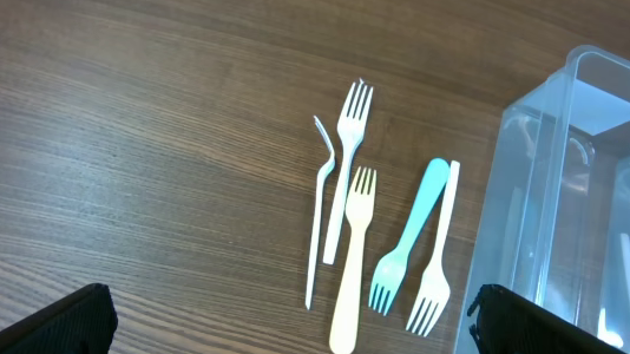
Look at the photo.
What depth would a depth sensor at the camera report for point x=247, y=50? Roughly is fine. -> 370mm
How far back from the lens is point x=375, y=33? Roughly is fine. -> 406mm
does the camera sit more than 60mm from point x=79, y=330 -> yep
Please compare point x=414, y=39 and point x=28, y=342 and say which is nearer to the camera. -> point x=28, y=342
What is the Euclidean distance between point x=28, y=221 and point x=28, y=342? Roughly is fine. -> 287mm
